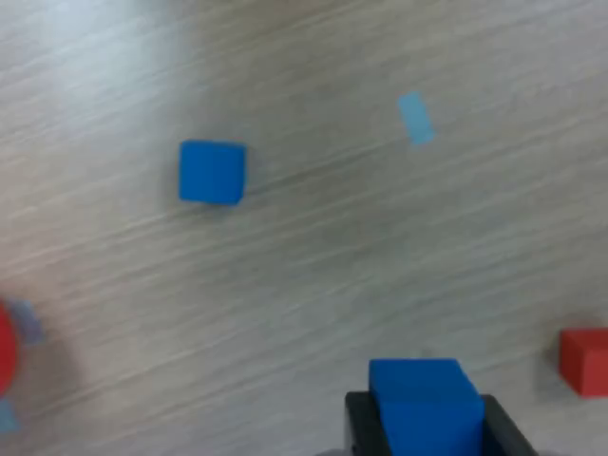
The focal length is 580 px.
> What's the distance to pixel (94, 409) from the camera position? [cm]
30.7cm
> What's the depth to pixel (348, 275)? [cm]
28.8cm
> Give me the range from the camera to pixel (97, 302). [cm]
29.1cm
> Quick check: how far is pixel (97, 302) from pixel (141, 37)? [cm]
12.9cm
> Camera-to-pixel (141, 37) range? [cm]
25.9cm
